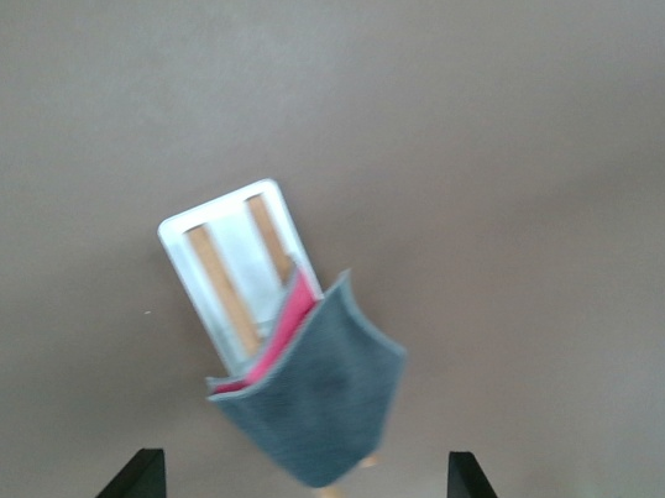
Input: How much does the wrist need to advance for the fingertips to be even with the towel seen at 315,413?
a) 3.5 inches
b) 7.1 inches
Output: b)
